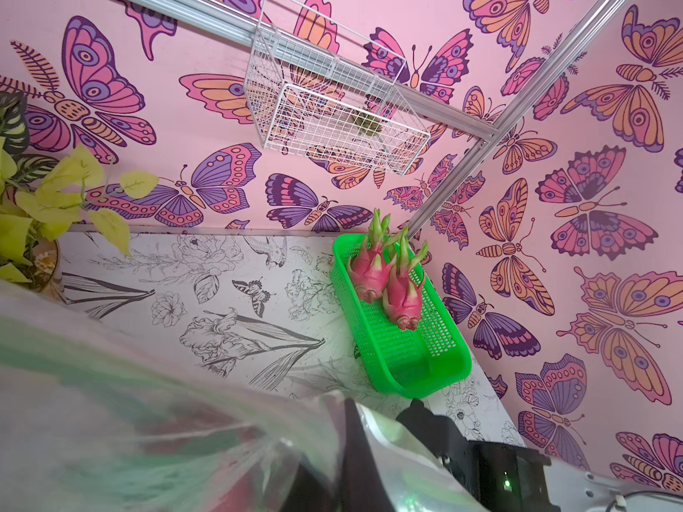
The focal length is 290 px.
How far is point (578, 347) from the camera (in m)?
0.65
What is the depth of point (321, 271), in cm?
74.2
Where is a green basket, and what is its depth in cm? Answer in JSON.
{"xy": [413, 361], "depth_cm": 69.2}
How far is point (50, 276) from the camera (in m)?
0.35
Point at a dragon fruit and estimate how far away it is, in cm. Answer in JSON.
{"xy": [367, 267], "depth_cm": 68.2}
